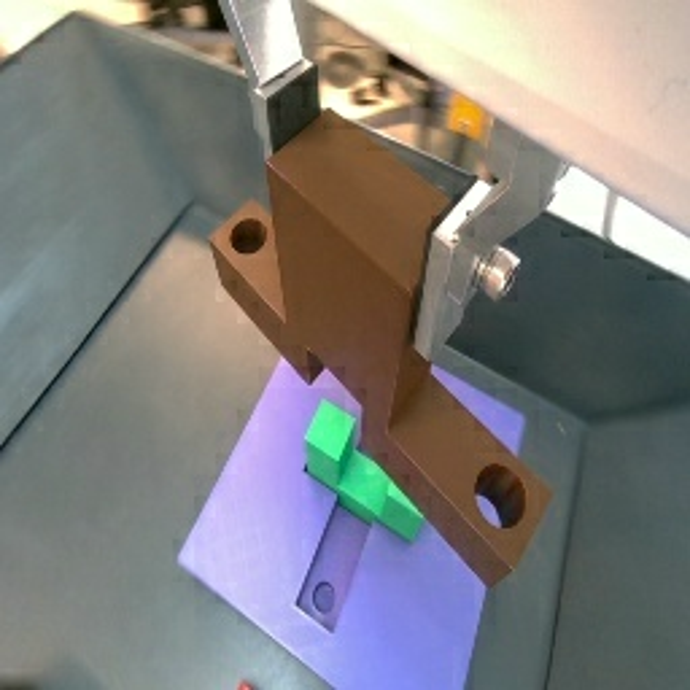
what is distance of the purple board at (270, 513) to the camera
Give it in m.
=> The purple board at (270, 513) sits about 0.355 metres away.
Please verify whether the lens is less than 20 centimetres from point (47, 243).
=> No.
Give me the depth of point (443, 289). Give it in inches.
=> Its depth is about 4.4 inches.
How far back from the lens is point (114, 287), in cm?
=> Maybe 50.1 centimetres.
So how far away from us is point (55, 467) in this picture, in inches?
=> Roughly 16.6 inches.
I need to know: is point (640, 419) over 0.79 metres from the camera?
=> No.
